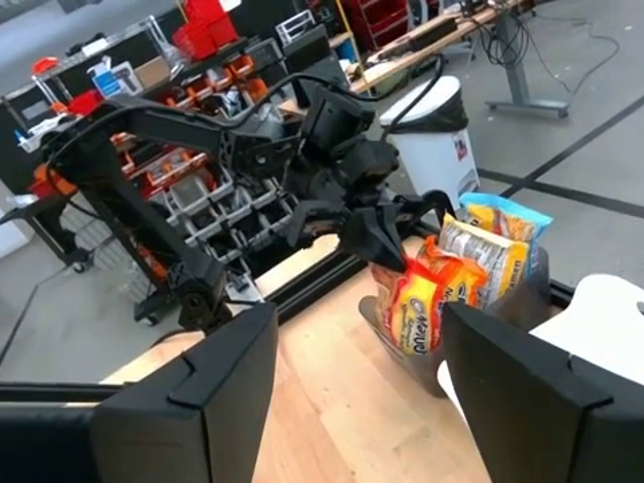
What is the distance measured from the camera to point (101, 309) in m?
3.157

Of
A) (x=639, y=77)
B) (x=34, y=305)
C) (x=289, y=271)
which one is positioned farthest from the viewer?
(x=34, y=305)

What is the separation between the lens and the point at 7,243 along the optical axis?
4.499 meters

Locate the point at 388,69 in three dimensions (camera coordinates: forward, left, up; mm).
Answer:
(2298, -350, 912)

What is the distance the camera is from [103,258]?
2.618 metres

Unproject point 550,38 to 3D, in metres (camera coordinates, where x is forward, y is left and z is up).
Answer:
(3.828, -2.016, 1.793)

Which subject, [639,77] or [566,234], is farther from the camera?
[639,77]

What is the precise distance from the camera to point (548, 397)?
2.55 inches

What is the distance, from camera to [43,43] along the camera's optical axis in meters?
4.203

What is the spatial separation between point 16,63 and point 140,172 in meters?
3.286

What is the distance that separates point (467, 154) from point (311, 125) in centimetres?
194.4

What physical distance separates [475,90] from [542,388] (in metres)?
3.982

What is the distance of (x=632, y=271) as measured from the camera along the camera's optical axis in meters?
1.532

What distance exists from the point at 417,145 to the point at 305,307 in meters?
1.637

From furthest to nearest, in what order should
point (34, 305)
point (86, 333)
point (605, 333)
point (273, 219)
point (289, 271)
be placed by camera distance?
point (34, 305)
point (86, 333)
point (273, 219)
point (289, 271)
point (605, 333)

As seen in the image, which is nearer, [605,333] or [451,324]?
[451,324]

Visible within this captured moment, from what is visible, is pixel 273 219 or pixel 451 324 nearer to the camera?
pixel 451 324

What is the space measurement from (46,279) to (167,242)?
14.186ft

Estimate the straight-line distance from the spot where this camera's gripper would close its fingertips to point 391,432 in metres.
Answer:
0.409

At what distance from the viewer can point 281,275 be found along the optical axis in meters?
0.819

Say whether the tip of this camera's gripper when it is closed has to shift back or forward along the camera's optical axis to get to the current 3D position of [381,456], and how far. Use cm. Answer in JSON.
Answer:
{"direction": "forward", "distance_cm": 33.9}

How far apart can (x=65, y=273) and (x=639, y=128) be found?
15.554 feet

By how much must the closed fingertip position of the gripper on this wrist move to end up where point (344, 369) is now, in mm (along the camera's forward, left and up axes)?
(462, -20, -150)

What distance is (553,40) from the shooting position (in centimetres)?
373.3

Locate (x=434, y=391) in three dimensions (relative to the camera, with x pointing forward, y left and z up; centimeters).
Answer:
(47.4, -12.2, -16.4)

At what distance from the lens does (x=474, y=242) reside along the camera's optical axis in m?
0.484

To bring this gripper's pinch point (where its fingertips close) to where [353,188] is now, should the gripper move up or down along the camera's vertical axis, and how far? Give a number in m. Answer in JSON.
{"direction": "up", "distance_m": 0.079}
